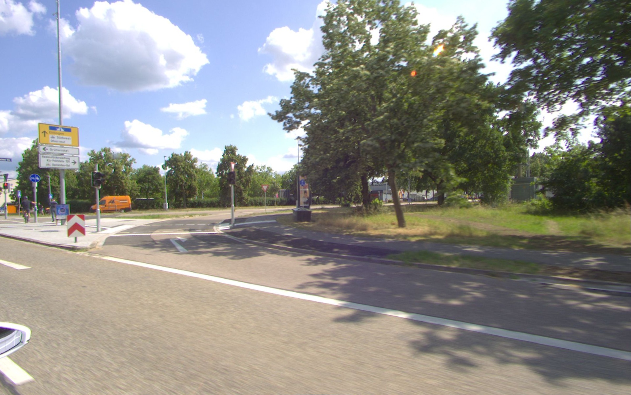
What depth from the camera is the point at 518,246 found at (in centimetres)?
1008

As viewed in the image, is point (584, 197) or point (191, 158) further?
point (191, 158)

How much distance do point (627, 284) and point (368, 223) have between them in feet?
37.6

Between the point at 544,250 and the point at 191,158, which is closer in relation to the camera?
the point at 544,250

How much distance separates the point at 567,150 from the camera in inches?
1025

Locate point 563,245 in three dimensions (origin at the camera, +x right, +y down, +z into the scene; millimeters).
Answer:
(8129, 1331, 10612)

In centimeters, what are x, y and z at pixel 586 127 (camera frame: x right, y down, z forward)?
(1102, -298, 1313)

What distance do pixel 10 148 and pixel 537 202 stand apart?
4064 cm

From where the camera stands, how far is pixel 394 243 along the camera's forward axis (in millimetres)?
11140

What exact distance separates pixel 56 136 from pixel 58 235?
9001 millimetres

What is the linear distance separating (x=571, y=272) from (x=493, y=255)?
2.12 m

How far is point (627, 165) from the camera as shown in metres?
20.7

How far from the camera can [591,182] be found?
24.8 metres

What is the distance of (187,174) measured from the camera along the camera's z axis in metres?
58.4

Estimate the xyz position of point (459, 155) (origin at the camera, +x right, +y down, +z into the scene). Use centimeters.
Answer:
(1376, -438, 3099)

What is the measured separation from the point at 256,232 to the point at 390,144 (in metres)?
7.28

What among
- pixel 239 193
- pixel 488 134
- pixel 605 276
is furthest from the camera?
pixel 239 193

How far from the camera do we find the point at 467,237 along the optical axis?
476 inches

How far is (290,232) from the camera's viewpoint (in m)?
14.6

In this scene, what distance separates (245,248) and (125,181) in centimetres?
4720

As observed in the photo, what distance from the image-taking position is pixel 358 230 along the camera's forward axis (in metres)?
14.6

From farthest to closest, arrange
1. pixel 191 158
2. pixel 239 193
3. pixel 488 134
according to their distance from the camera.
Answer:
pixel 239 193
pixel 191 158
pixel 488 134

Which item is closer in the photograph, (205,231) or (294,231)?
(294,231)
